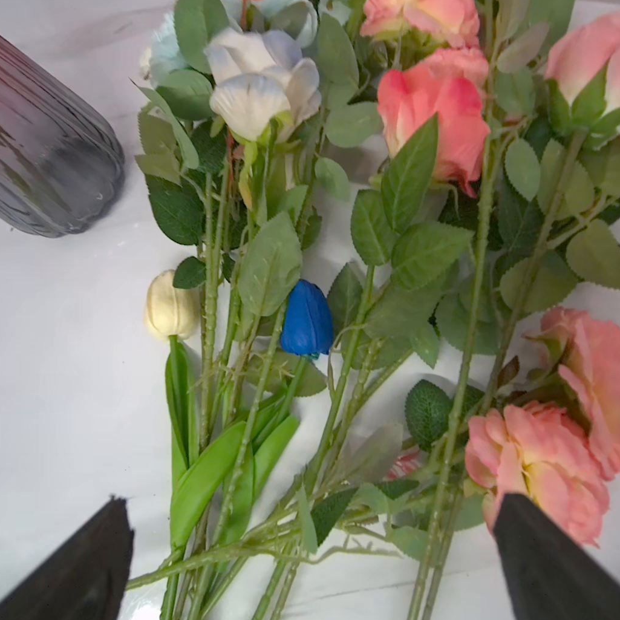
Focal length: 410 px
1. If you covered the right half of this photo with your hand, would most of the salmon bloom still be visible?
No
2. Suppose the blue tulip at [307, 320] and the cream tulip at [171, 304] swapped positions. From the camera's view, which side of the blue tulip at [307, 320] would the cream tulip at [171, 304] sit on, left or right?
Right
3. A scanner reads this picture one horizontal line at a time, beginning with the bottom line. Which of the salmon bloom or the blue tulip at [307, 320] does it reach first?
The salmon bloom
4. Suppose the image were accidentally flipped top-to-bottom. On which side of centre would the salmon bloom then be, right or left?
Right
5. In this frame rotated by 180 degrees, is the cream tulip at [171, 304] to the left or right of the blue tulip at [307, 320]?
Right
